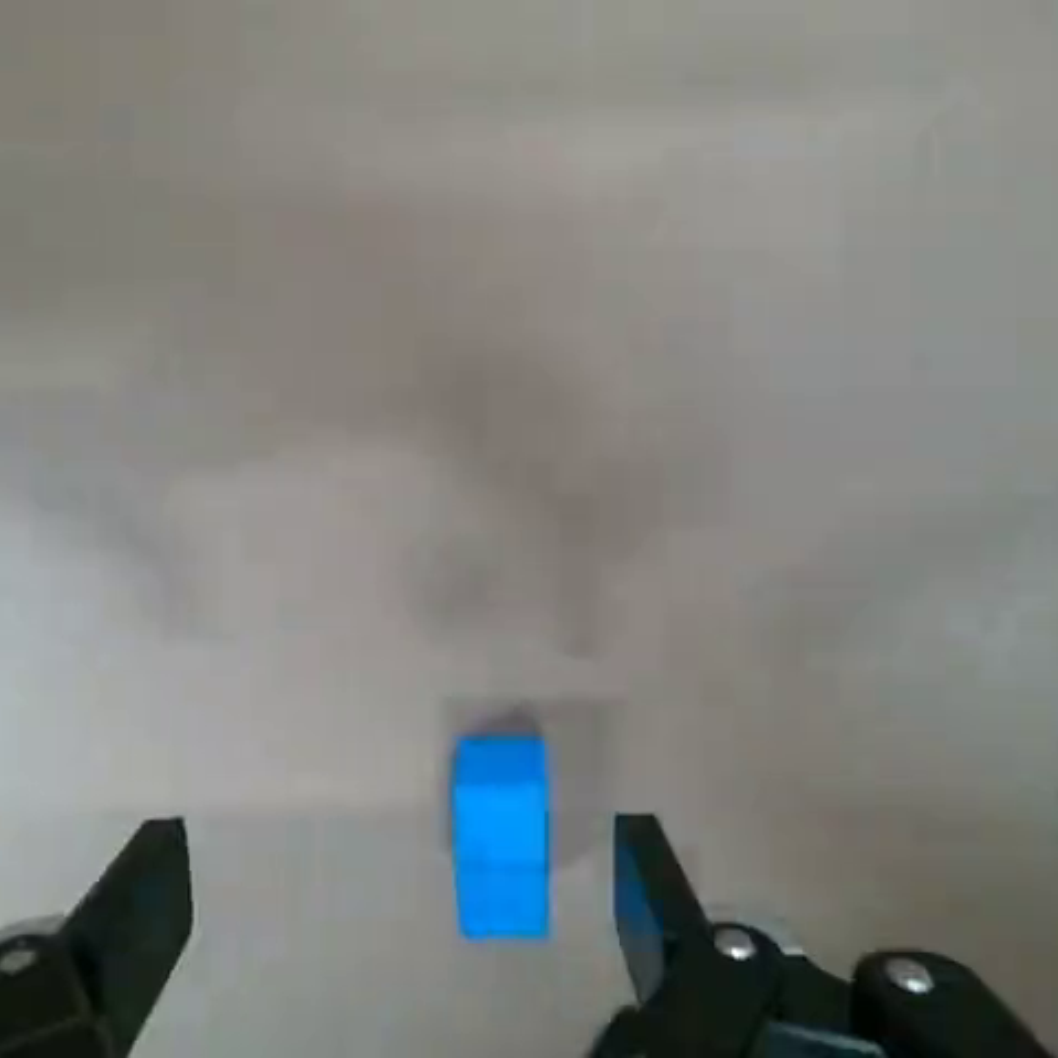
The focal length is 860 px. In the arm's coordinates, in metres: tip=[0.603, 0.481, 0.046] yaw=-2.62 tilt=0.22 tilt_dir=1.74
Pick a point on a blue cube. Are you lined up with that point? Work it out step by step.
Blue cube: pixel (503, 836)
Going straight down, the gripper lands at: (429, 725)
Error right in the picture ~ 0.017 m
Error up in the picture ~ -0.011 m
Picture right, in the arm's axes = (cos(yaw), sin(yaw)) = (cos(-2.62), sin(-2.62)) = (-0.867, -0.498)
Picture up, in the arm's axes = (-sin(yaw), cos(yaw)) = (0.498, -0.867)
Move = error right * picture right + error up * picture up = 0.017 * (-0.867, -0.498) + (-0.011) * (0.498, -0.867) = (-0.020, 0.001) m
New position = tip + move = (0.603, 0.481) + (-0.020, 0.001) = (0.583, 0.482) m
Length of the move = sqrt((-0.020)**2 + 0.001**2) = 0.02002 m
Lined up (within 0.02 m)? 0.02002 >= 0.02, so no
